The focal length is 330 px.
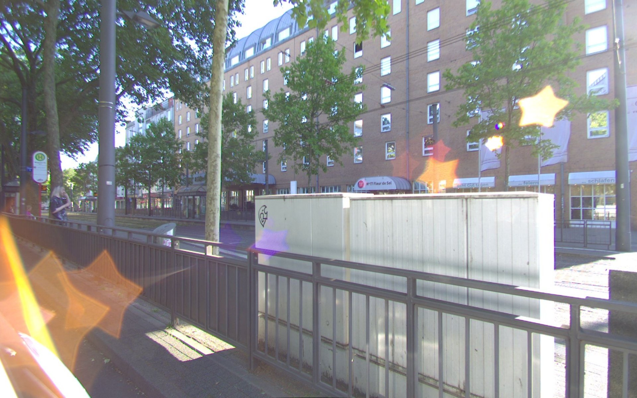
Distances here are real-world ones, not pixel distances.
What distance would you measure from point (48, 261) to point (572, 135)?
1137 inches

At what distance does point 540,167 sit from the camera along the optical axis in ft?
78.3

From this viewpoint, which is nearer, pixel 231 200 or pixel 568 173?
pixel 568 173

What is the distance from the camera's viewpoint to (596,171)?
21.8 metres

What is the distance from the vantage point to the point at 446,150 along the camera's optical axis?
93.4ft

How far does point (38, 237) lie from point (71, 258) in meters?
4.01

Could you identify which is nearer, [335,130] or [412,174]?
[335,130]

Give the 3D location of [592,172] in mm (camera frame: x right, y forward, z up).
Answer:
(18408, 21878, 1600)

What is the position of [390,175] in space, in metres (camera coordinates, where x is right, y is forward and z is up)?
(7.52, 32.16, 2.13)

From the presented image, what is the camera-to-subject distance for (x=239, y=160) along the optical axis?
2934cm

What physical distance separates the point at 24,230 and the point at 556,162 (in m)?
25.5

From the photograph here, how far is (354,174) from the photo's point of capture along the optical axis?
3519 cm

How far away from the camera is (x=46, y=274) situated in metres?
6.52

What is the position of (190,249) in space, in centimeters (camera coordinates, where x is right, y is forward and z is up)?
(-385, 1039, -158)

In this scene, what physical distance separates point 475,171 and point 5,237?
97.5 ft

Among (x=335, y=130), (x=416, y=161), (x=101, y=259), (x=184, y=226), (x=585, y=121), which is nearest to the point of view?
(x=101, y=259)

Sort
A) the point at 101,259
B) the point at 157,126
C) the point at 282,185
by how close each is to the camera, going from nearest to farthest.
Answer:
1. the point at 101,259
2. the point at 157,126
3. the point at 282,185

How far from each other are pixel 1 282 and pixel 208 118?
596cm

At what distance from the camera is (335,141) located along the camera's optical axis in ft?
63.0

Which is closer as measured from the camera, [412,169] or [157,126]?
[412,169]

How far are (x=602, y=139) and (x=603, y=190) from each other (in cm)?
327

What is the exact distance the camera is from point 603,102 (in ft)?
36.6

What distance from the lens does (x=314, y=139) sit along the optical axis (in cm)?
2007
